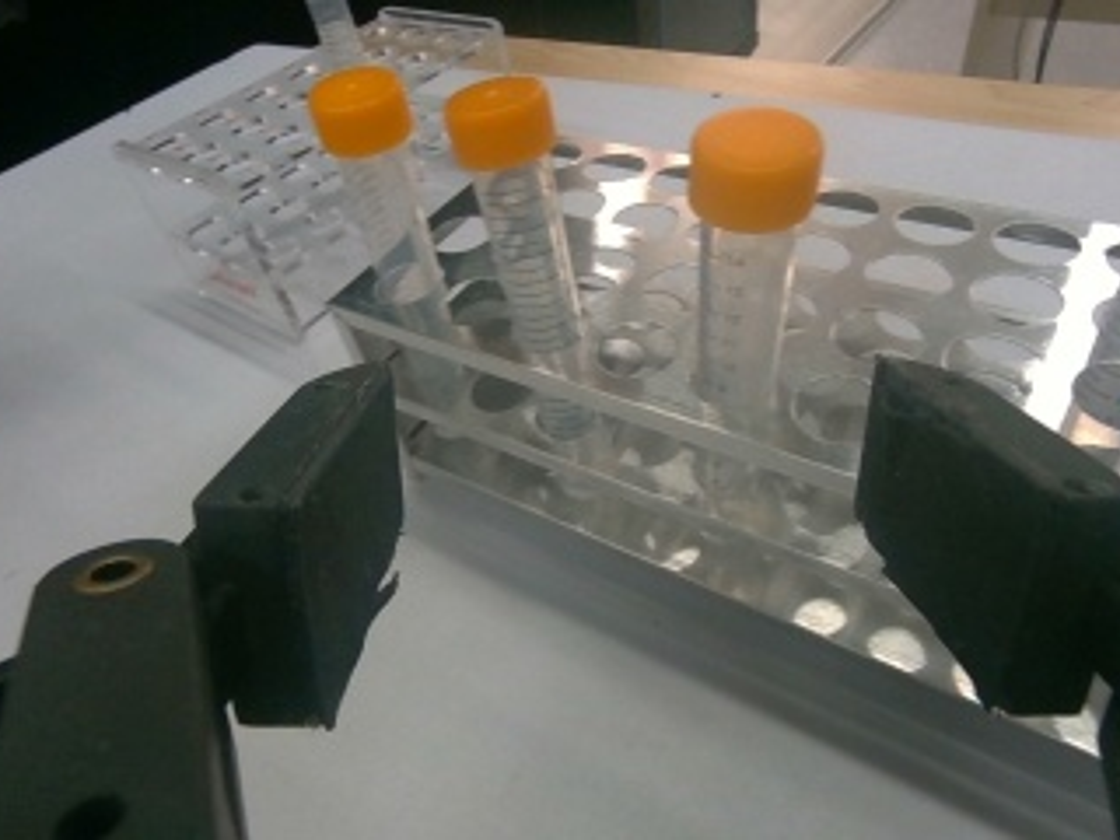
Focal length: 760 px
### If the camera swivels sideways, in which direction, left or right, does the orange cap near (754,148) get centred before it is lost?
[1] right
[2] left
1

### Suppose you stand behind the camera facing the same way. Which shoulder, left or right, is the orange cap near (754,148) closer to?
[1] right
[2] left
1

